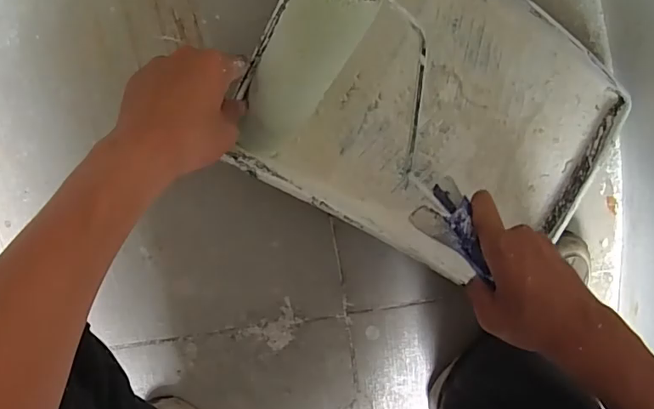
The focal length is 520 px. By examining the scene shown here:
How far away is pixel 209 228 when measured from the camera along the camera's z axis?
560 millimetres

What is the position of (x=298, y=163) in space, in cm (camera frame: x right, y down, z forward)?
(-2.8, -4.1, 53.3)

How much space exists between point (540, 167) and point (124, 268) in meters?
0.48

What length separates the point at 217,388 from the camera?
614 mm

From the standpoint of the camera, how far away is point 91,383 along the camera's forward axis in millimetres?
304

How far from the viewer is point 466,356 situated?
1.788 ft

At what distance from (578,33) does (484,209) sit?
0.29 meters

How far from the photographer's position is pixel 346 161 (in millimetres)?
520

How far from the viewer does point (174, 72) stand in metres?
0.34

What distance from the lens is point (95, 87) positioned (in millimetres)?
508

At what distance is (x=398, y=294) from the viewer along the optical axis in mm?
589

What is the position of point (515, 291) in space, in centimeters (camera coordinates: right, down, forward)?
(13.9, 5.6, 35.9)

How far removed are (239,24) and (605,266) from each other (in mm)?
505

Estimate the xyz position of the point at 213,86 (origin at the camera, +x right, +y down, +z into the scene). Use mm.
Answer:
(-75, -84, 355)

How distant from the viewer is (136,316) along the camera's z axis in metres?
0.58
